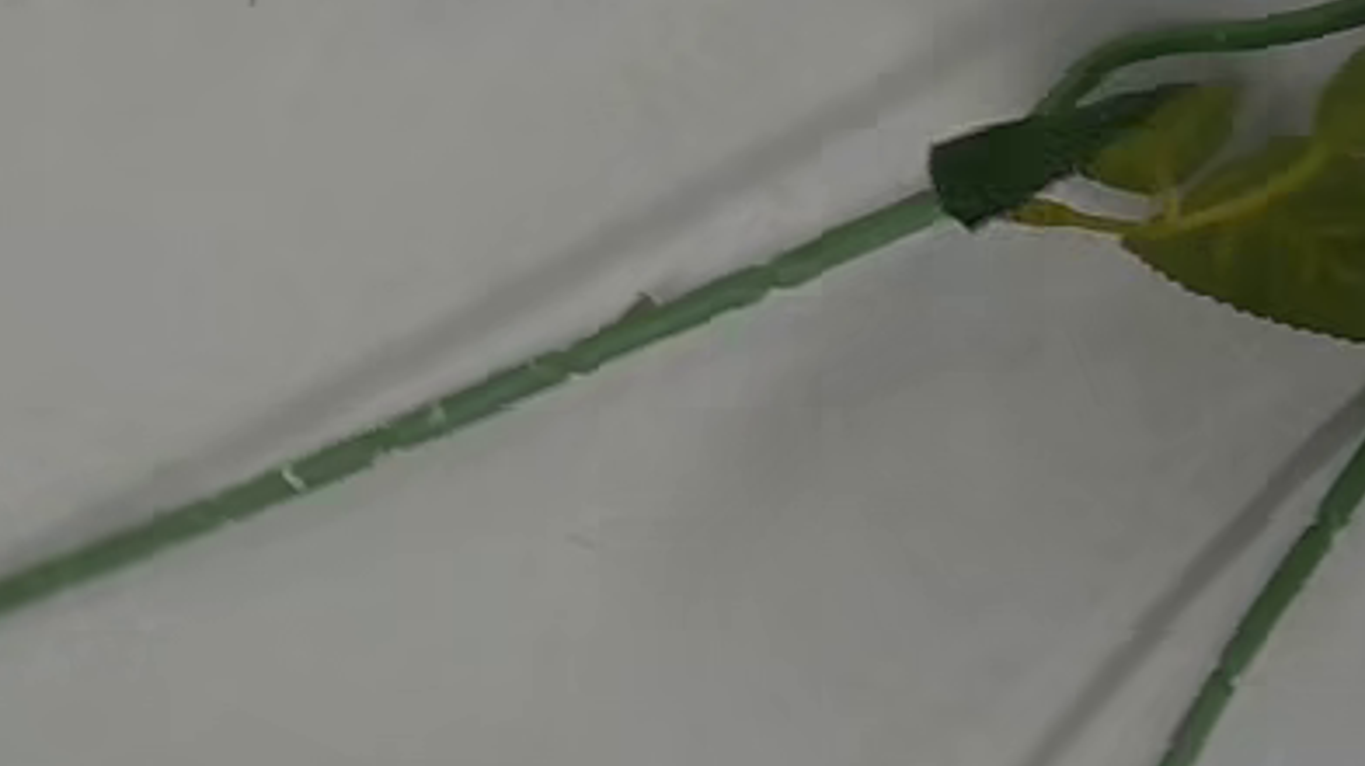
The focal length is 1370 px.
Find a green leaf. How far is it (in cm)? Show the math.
Location: (1290, 235)
Endpoints: (1281, 323), (1333, 157)
Size in pixels = sqrt((1333 - 1281)^2 + (323 - 157)^2) = 174 px
Actual size: about 2.5 cm
Distance = focal length * actual size / size in pixels = 1370 * 2.5 / 174 = 19.7 cm
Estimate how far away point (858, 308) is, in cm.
22.6
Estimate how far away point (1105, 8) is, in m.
0.21
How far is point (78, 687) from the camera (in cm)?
24.4
